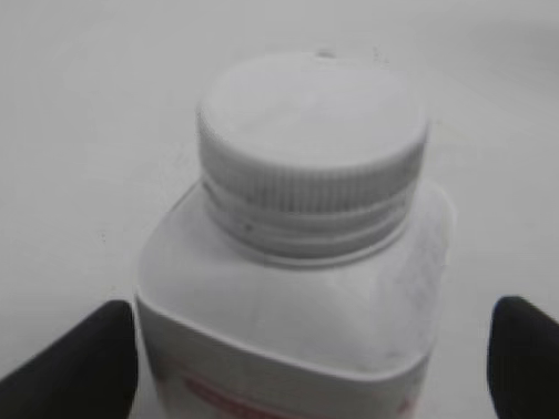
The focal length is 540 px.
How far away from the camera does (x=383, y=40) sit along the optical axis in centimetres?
38.6

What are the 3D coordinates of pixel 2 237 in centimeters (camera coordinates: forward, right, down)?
(23.4, -11.5, 1.1)

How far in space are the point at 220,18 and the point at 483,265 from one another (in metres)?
0.28

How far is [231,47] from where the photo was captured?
37.4cm

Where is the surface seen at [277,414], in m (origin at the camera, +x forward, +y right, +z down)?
(0.102, 0.000, 0.037)

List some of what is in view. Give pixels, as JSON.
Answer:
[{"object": "bottle", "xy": [301, 318]}, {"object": "cap", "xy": [312, 146]}]

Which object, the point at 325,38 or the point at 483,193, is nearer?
the point at 483,193

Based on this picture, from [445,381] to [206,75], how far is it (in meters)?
0.23

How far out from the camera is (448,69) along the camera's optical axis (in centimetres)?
35.6

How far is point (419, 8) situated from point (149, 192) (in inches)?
11.44

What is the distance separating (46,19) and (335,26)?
0.21m

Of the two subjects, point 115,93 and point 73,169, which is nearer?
point 73,169

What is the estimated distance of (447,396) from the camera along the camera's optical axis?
183 millimetres

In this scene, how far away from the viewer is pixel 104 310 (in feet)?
0.37

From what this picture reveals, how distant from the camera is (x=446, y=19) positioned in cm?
41.7

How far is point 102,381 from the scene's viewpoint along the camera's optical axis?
105 millimetres

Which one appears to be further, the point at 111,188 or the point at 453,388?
the point at 111,188

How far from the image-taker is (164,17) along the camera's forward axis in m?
0.41
